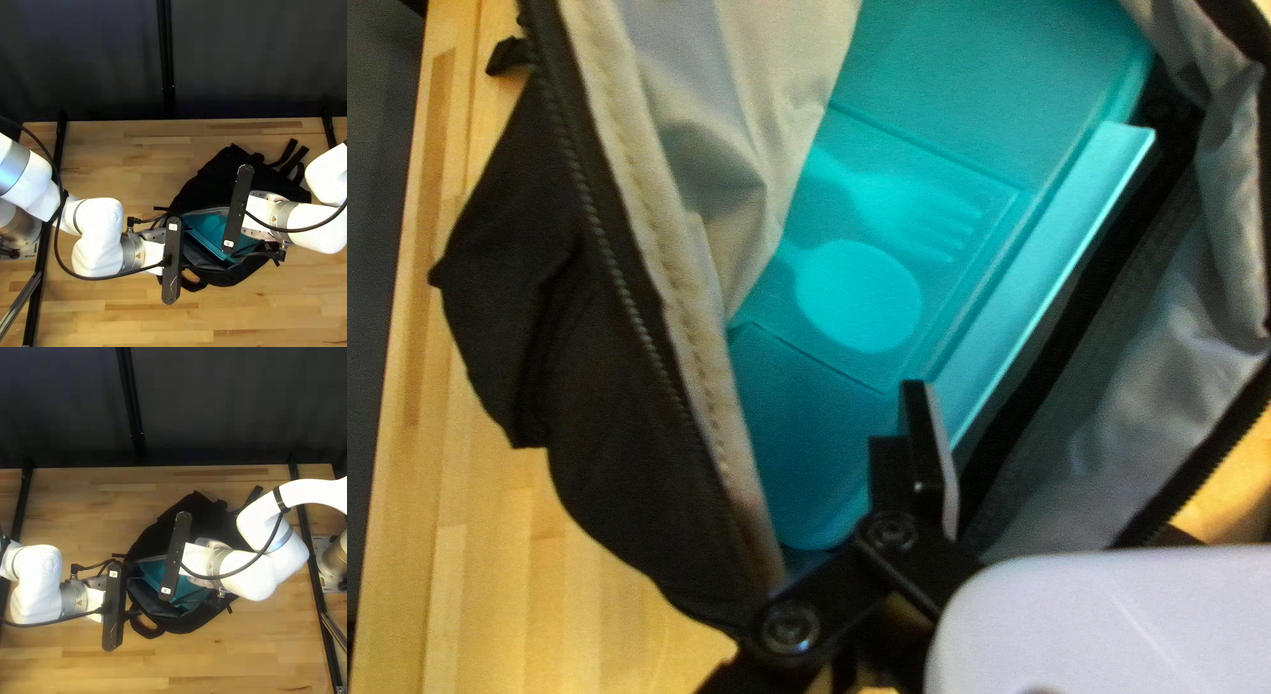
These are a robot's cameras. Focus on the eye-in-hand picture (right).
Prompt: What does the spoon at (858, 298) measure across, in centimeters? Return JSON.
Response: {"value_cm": 3.5}

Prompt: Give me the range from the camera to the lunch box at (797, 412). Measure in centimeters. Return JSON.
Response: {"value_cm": 23.0}

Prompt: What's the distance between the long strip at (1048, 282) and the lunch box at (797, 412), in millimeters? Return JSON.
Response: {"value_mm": 92}

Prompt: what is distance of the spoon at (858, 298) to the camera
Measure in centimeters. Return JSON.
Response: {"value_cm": 23.1}

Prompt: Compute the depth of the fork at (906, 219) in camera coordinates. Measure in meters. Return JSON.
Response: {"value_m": 0.231}

